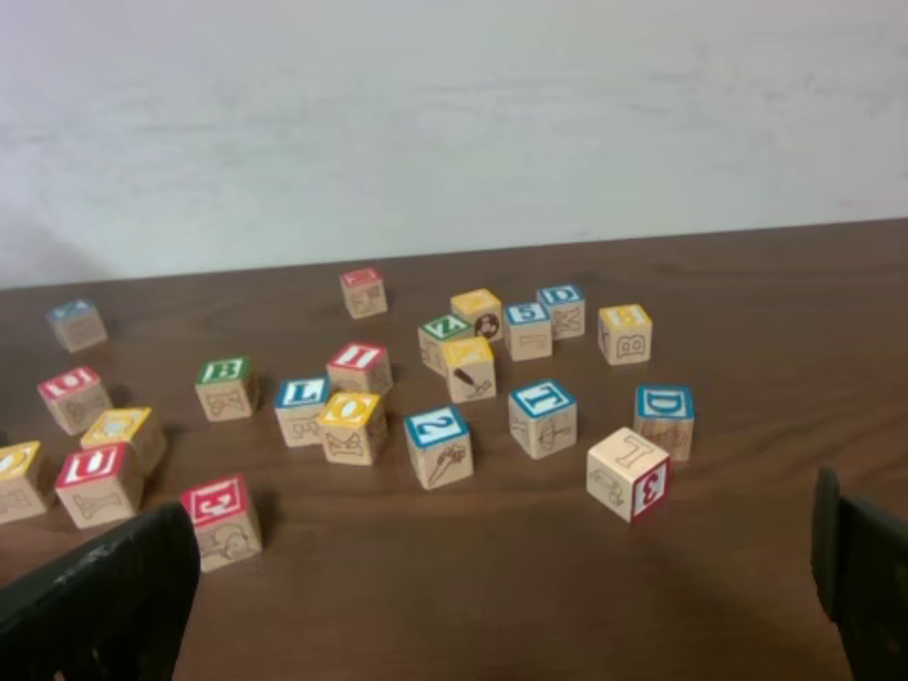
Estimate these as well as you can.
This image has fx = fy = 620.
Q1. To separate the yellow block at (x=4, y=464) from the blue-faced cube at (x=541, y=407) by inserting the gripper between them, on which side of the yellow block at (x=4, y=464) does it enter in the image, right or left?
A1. right

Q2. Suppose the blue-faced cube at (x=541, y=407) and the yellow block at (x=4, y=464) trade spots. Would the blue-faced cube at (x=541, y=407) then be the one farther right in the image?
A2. no

